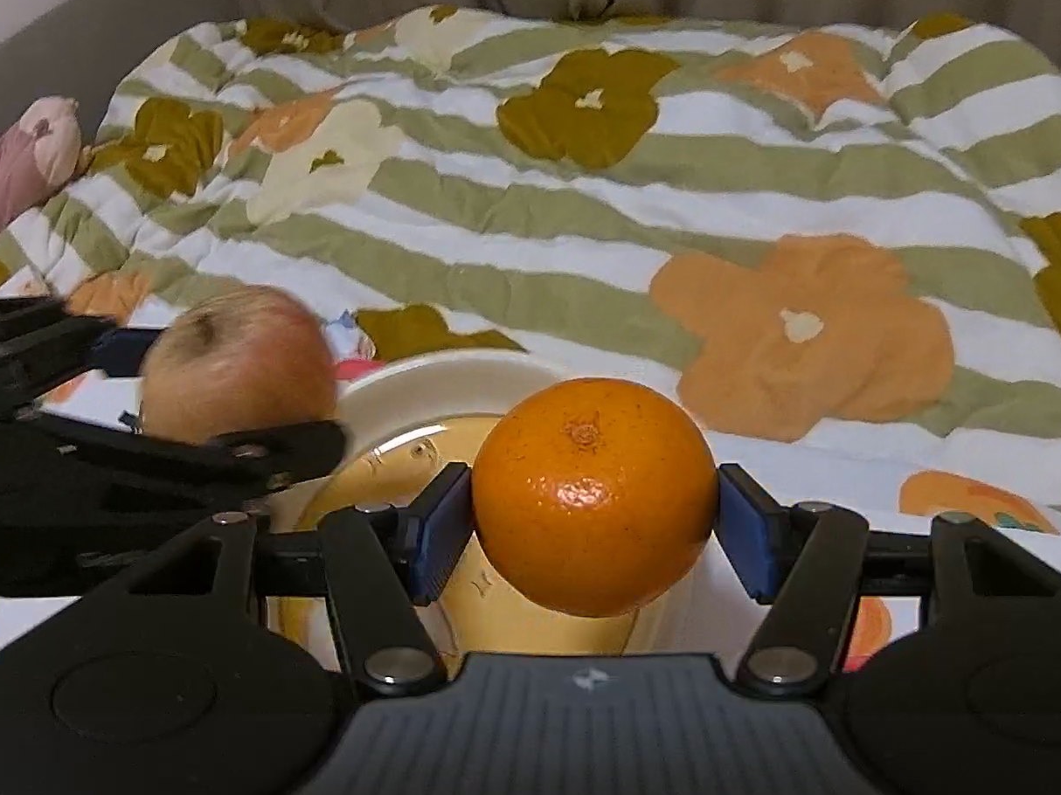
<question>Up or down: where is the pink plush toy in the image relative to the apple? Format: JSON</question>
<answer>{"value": "up"}</answer>
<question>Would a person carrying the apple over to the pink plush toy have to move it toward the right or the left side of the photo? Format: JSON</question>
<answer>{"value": "left"}</answer>
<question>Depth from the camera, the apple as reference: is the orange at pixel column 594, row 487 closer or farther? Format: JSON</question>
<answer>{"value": "closer"}</answer>
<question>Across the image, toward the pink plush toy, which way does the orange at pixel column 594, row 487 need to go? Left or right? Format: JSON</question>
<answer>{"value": "left"}</answer>
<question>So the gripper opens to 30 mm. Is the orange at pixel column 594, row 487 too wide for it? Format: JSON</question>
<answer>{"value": true}</answer>
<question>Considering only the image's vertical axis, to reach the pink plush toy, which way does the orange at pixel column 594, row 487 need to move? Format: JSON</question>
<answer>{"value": "up"}</answer>
